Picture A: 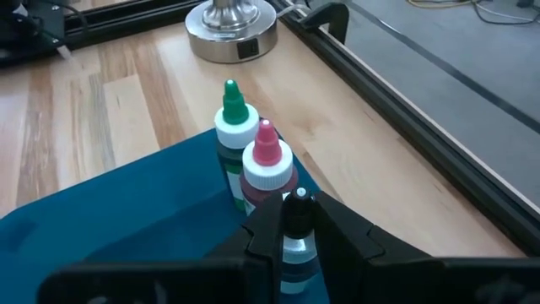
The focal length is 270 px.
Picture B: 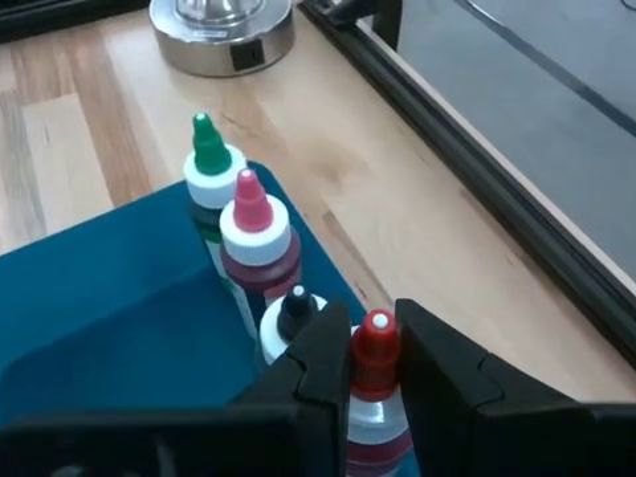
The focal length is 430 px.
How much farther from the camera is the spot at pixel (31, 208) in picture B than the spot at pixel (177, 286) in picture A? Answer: 26.3 cm
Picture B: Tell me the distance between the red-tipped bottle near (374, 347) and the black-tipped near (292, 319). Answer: 4.8 cm
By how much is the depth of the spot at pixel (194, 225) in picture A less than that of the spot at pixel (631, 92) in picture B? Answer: 148.6 cm
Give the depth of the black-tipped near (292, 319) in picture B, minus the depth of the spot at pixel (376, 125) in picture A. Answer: -15.3 cm
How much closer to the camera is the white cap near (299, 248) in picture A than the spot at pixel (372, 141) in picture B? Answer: 22.3 cm
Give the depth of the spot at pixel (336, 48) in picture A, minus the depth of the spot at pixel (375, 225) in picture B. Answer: 6.8 cm
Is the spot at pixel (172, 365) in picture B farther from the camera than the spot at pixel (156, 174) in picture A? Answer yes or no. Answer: yes
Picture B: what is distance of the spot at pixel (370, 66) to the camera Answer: 36.7 cm
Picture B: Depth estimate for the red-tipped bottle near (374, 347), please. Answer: 9.1 cm
